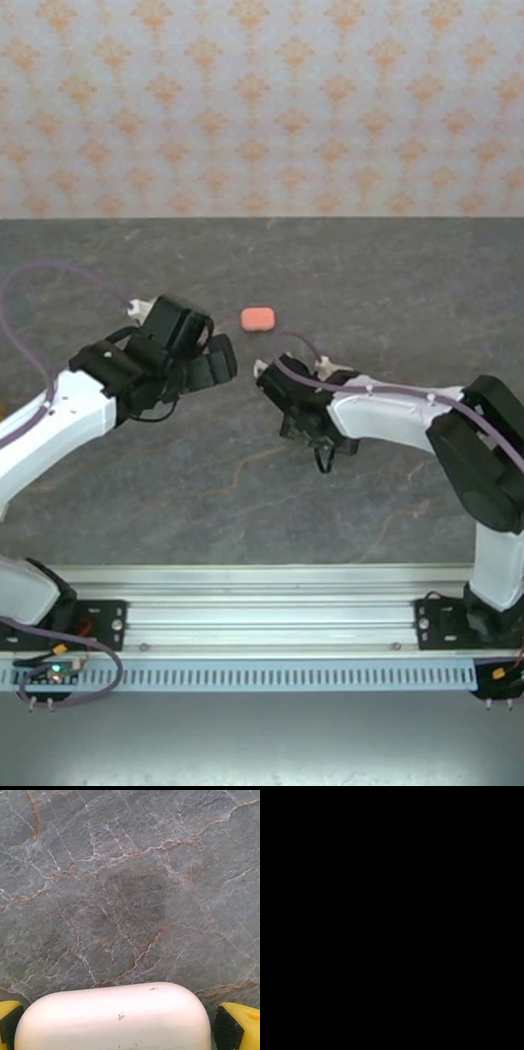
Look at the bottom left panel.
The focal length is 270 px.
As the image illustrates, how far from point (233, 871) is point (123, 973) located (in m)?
0.052

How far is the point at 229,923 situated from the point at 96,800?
6.3 cm

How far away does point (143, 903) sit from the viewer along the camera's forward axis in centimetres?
9.3

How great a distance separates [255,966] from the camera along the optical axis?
9.6 cm

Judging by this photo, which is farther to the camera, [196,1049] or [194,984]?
[194,984]

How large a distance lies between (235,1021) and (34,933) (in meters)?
0.070

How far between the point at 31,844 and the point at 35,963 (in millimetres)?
42

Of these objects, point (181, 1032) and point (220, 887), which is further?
point (220, 887)

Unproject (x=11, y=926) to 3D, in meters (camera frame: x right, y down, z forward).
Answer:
(-0.042, 0.002, 0.092)

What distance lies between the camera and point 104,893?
0.304 ft

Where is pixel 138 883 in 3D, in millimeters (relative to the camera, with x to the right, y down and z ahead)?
(3, -13, 93)

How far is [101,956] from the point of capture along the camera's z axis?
0.307ft

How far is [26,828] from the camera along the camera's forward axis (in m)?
0.091

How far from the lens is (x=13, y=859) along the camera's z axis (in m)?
0.091

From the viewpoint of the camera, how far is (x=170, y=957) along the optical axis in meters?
0.094

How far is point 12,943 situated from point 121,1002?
0.147ft

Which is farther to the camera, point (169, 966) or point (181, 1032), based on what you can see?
point (169, 966)

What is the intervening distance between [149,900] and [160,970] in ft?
0.082

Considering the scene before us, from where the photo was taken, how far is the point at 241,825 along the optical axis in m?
0.093

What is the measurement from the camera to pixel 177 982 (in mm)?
95

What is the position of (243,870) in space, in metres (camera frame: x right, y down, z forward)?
(0.040, -0.017, 0.094)
